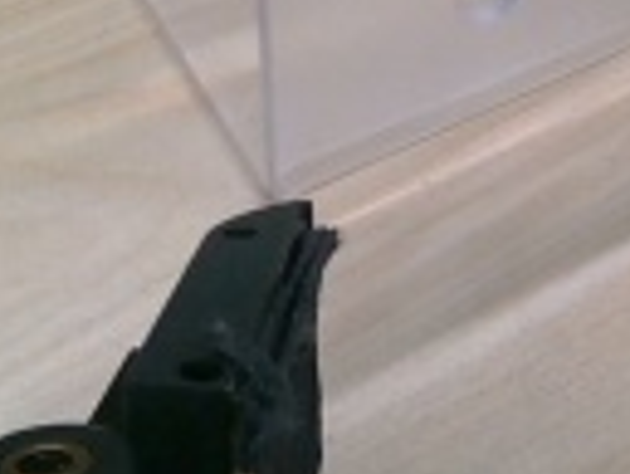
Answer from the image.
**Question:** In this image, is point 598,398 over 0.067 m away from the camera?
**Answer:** yep

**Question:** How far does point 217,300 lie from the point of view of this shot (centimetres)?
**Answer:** 8.8 cm

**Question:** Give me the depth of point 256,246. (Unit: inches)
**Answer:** 3.8 in

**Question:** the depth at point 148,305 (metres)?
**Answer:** 0.163 m

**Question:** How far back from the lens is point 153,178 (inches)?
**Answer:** 6.9 in

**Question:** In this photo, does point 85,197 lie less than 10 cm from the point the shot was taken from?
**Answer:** nope

